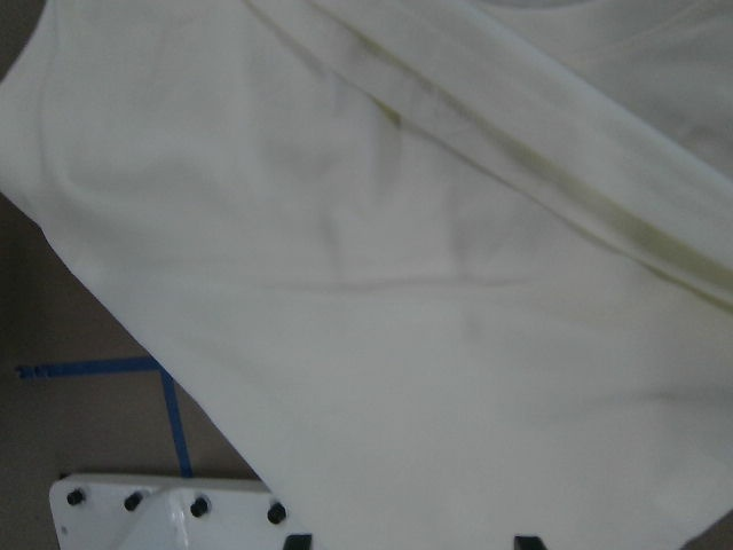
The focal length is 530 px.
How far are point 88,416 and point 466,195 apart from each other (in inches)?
12.69

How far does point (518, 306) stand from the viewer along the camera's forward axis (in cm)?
25.6

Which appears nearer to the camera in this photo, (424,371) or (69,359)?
(424,371)

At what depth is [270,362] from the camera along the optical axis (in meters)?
0.318

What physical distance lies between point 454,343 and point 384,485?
0.307ft

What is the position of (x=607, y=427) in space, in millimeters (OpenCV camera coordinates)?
(111, 72, 245)

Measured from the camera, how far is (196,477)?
0.358 m

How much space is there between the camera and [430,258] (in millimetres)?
271

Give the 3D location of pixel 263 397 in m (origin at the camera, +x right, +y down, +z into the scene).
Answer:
(-0.063, 0.075, 0.321)

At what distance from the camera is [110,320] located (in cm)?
36.9

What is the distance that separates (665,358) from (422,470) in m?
0.134

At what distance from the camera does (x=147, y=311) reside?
1.156ft

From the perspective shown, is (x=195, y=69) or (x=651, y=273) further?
(x=195, y=69)

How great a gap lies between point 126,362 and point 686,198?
348 millimetres

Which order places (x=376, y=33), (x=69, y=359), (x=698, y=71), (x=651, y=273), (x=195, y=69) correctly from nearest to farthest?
(x=698, y=71)
(x=651, y=273)
(x=376, y=33)
(x=195, y=69)
(x=69, y=359)

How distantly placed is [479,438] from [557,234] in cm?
11.0

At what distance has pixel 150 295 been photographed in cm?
35.1

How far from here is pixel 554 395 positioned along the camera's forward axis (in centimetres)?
25.2

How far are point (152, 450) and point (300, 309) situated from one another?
0.166 meters

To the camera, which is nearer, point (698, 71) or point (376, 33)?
point (698, 71)

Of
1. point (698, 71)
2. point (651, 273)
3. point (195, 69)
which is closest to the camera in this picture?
point (698, 71)

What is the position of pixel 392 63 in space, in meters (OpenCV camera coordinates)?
(0.012, -0.105, 0.264)

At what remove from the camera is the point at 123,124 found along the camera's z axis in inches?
13.22
